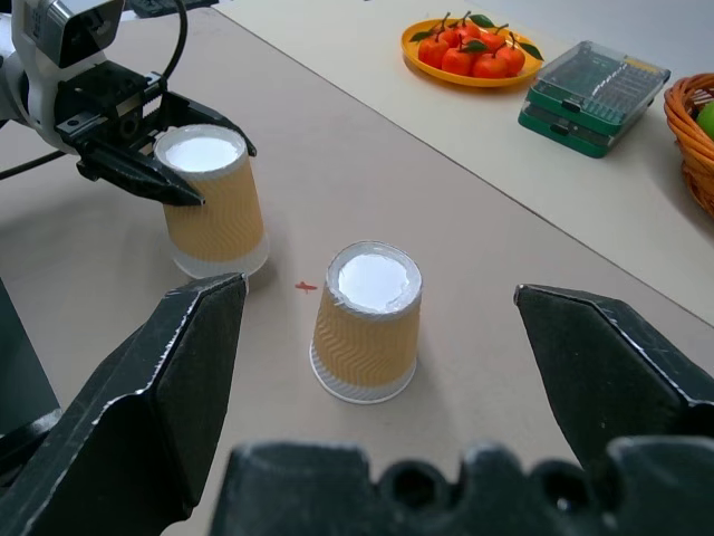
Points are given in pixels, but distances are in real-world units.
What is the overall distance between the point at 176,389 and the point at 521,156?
18.74 inches

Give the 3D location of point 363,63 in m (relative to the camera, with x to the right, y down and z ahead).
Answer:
(0.014, -0.273, 0.597)

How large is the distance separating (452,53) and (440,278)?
0.352m

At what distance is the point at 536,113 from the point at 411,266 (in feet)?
1.139

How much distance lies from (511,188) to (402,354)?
253mm

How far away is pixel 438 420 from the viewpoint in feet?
0.890

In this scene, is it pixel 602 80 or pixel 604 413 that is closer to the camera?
pixel 604 413

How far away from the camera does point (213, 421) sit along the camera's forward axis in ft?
0.251

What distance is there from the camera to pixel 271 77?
552 millimetres

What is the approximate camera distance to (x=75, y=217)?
357 mm

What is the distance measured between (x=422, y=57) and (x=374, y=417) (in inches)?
19.04

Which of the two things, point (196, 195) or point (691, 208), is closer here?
point (196, 195)

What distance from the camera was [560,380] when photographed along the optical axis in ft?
0.279

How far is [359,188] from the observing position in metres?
0.417

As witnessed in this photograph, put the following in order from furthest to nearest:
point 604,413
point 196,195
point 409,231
point 409,231
point 196,195
point 604,413

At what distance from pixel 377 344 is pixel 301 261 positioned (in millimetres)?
130

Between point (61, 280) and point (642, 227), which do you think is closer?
point (61, 280)

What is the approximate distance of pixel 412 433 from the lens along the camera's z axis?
0.265 m

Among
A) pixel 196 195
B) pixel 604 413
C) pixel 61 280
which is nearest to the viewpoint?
pixel 604 413

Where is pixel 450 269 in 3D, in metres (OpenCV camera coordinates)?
(0.078, 0.004, 0.355)

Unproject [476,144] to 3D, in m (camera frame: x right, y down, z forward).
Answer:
(0.135, -0.131, 0.481)

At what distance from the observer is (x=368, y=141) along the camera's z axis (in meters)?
0.471

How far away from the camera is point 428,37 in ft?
1.916
